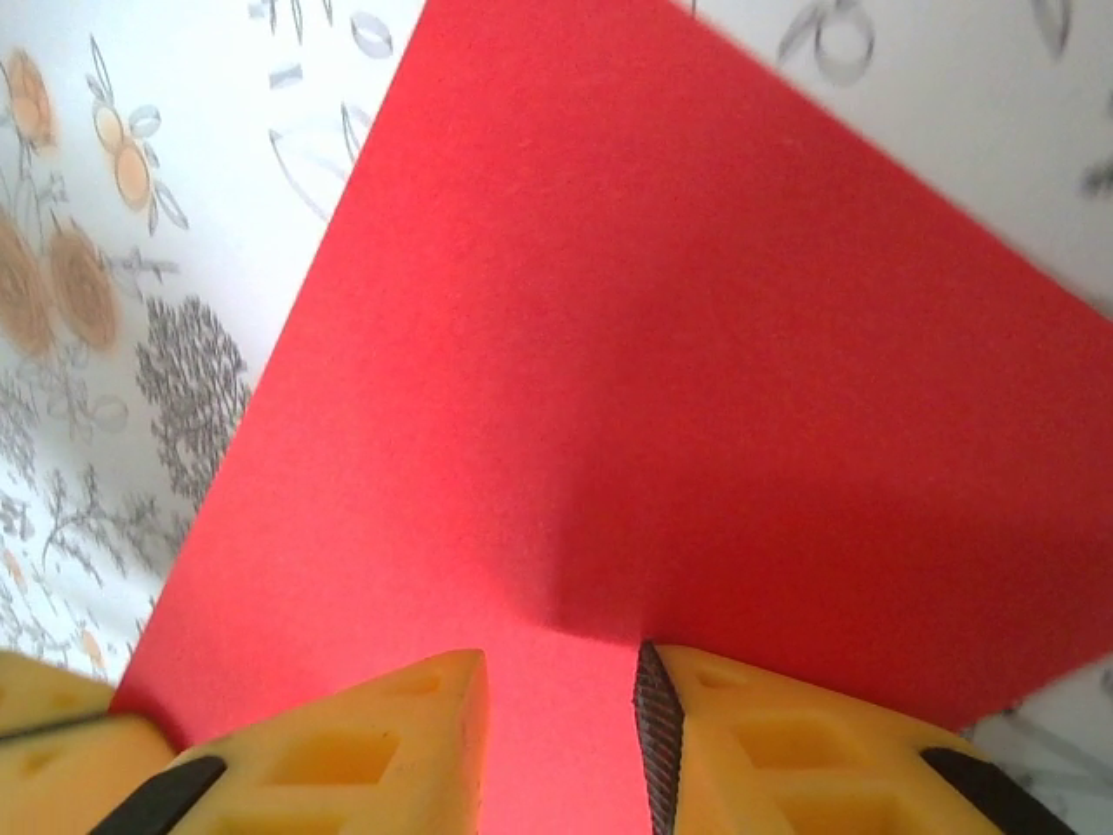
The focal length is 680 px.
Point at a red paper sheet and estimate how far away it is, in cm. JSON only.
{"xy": [639, 360], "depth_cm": 7.7}
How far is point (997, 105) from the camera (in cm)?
5.4
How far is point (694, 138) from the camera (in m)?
0.07
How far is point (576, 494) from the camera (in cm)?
8.7
